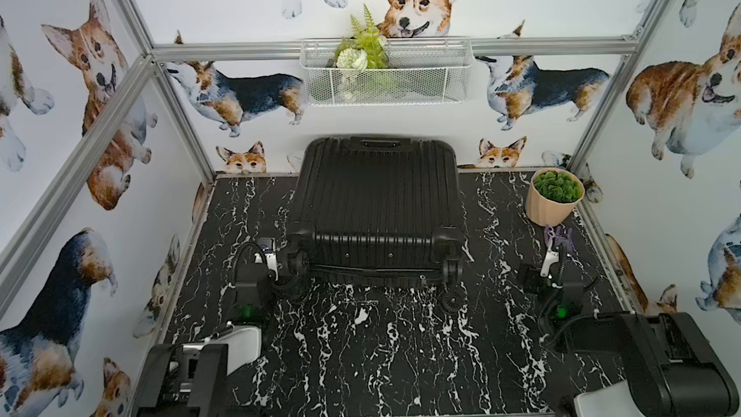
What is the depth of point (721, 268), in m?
0.76
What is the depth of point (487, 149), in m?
1.24
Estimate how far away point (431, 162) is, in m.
0.96
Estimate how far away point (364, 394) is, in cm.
81.9
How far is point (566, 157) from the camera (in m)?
1.26
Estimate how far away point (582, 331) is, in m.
0.64
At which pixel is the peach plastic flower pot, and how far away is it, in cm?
(544, 212), 103.9 cm
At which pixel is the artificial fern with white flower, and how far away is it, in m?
(353, 60), 0.844 m
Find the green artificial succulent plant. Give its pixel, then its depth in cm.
(558, 186), 104.7 cm
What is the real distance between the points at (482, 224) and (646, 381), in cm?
66.5
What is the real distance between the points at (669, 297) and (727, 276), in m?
0.17
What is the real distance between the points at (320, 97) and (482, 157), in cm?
59.1
